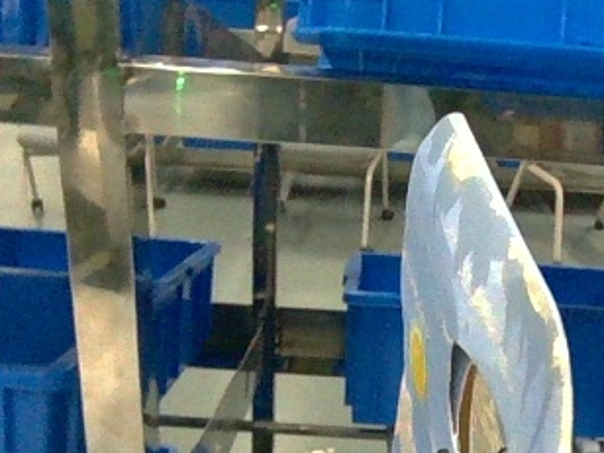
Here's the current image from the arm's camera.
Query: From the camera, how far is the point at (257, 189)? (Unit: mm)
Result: 1167 millimetres, roughly.
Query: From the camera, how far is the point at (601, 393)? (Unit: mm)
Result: 933 millimetres, roughly.
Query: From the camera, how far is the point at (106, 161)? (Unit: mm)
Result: 458 millimetres, roughly.
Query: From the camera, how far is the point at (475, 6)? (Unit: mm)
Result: 407 millimetres, roughly.
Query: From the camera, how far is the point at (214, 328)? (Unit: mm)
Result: 1235 millimetres, roughly.
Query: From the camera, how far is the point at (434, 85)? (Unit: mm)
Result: 455 millimetres, roughly.
